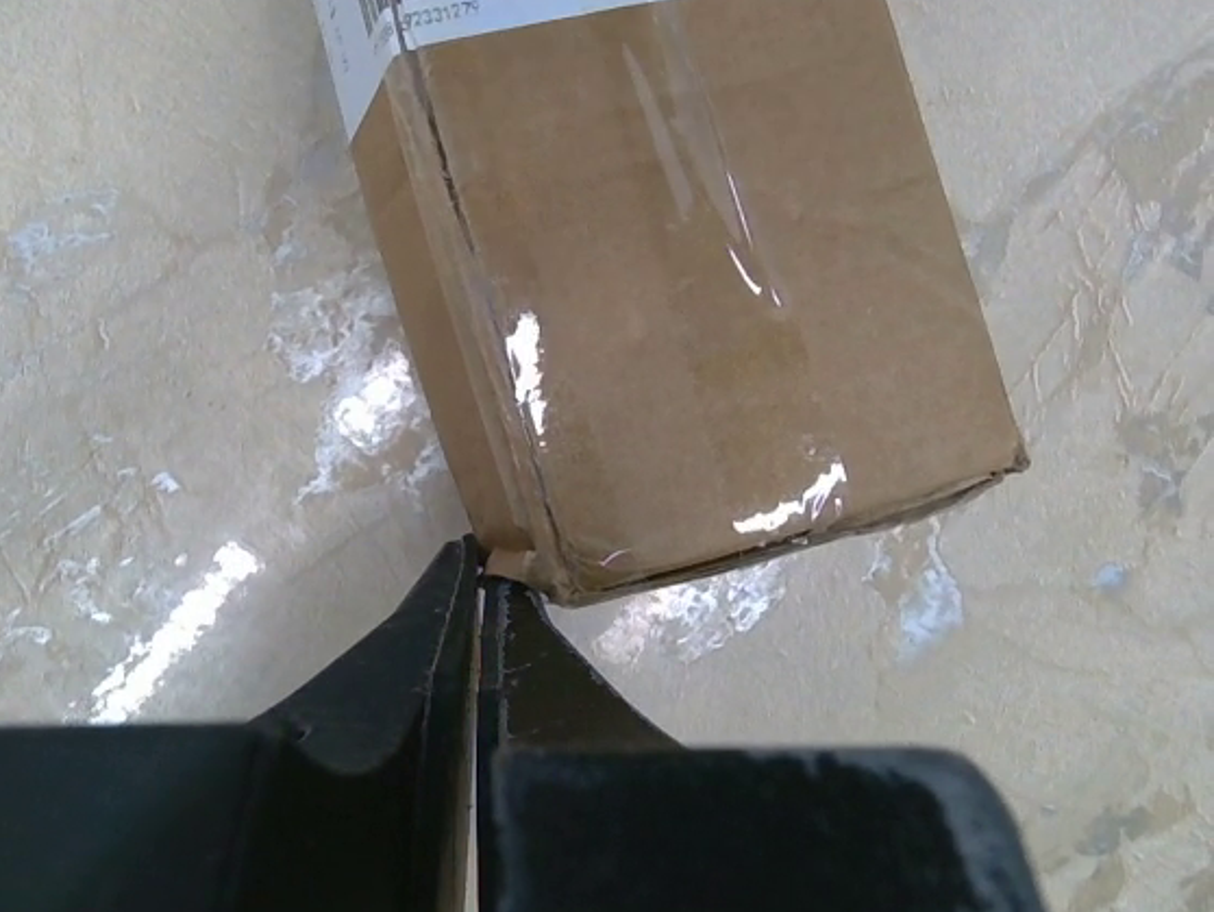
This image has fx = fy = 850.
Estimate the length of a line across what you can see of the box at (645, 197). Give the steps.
Physical size ≈ 8.6 cm
Opposite edges: (390, 275), (919, 114)
Size in pixels = √((919 - 390)² + (275 - 114)²) = 553 px
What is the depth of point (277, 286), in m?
0.184
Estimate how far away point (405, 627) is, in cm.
10.3
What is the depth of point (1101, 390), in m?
0.206
